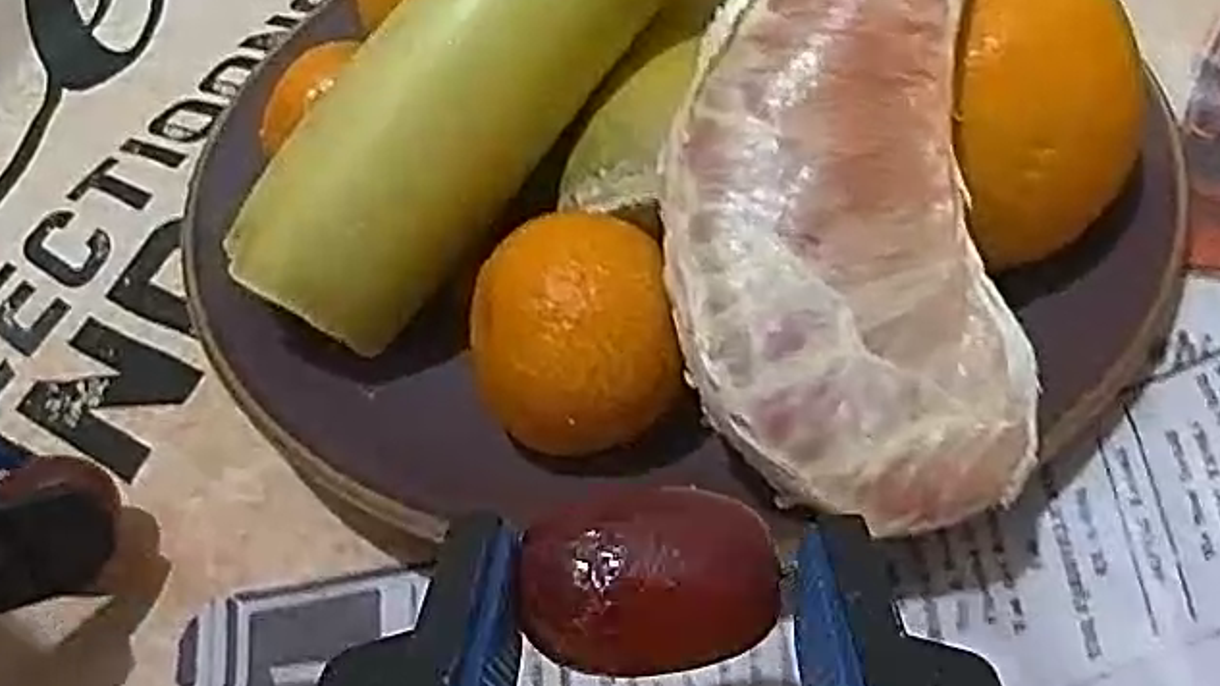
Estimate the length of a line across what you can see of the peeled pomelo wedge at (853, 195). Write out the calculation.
Physical size ≈ 4.3 cm
Edge pixels: (661, 221), (959, 181)
Size in the image = √((959 - 661)² + (221 - 181)²) = 301 px
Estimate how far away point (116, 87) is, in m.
0.293
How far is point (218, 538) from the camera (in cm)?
20.0
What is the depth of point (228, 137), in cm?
23.9
